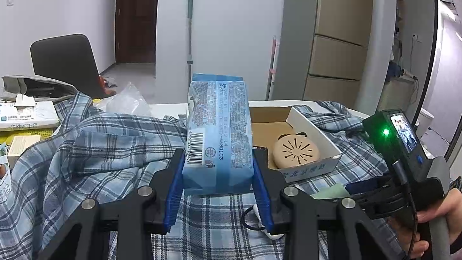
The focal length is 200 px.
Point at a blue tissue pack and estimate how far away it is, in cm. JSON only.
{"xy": [219, 133], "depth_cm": 11.7}
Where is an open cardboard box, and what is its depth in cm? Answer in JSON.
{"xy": [313, 130], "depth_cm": 35.2}
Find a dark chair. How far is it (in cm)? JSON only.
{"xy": [64, 61], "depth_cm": 66.9}
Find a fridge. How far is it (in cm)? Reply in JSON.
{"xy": [336, 14], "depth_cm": 93.5}
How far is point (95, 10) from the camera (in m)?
2.480
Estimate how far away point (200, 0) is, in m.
1.255
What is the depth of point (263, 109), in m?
0.416
